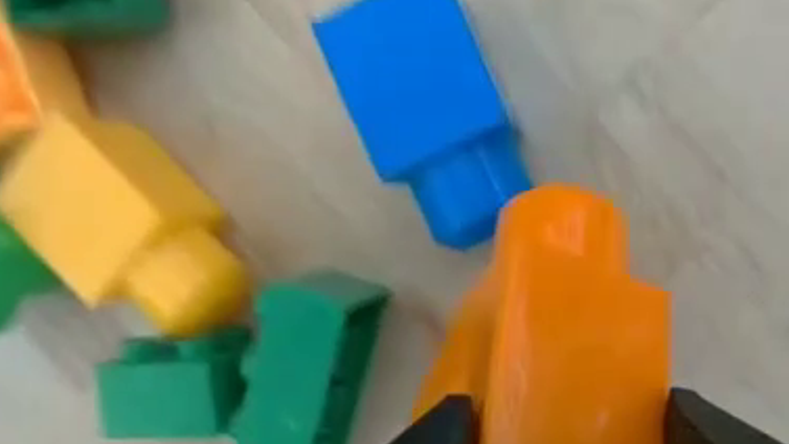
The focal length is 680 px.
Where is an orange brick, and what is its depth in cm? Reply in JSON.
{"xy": [557, 375], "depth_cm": 10.1}
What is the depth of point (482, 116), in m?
0.152
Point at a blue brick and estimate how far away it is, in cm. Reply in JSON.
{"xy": [423, 93], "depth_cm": 15.2}
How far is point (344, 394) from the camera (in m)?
0.180
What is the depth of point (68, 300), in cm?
20.6
